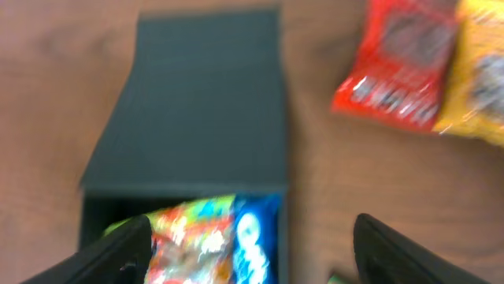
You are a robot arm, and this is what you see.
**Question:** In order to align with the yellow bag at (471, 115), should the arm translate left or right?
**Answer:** Right

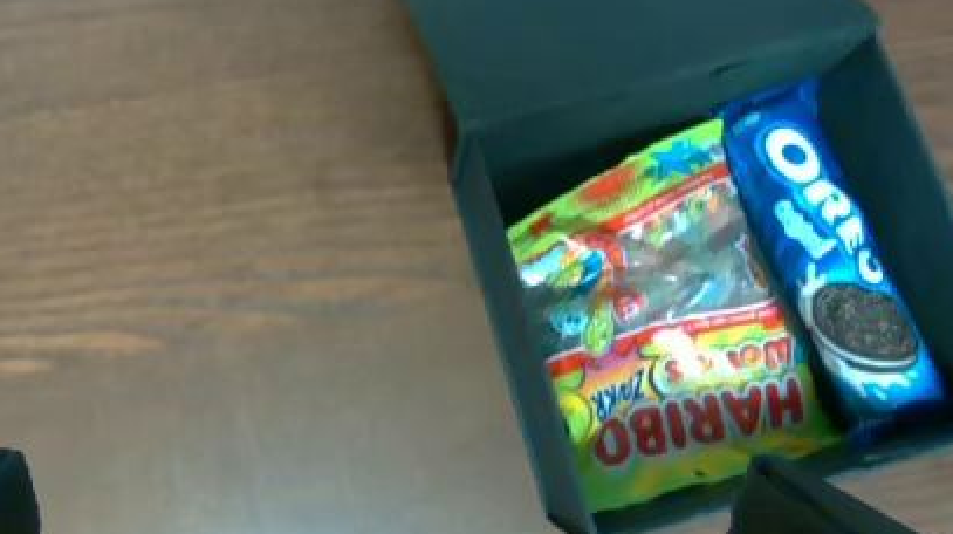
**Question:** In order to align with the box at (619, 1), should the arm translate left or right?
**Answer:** Right

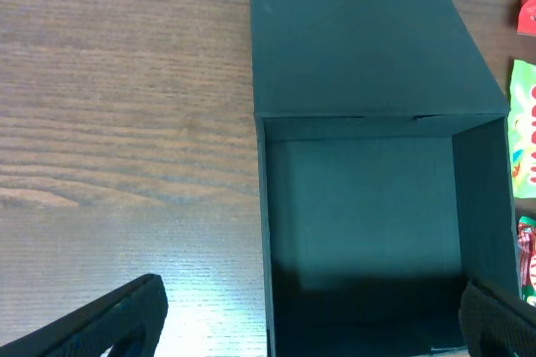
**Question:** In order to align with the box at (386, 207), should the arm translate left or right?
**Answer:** Right

